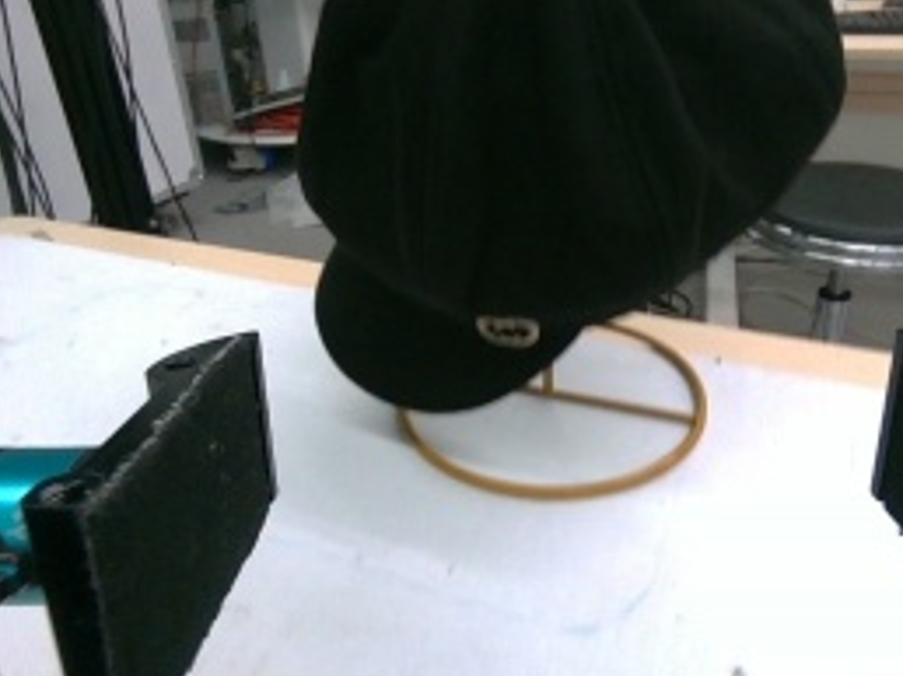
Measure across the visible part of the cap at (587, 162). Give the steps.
Real size ≈ 18.3 cm
Opposite edges: (299, 162), (806, 162)
Size in the image = 806 - 299 = 507 px
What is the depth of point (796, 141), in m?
0.256
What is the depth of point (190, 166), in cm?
245.6
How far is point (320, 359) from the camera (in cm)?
44.3
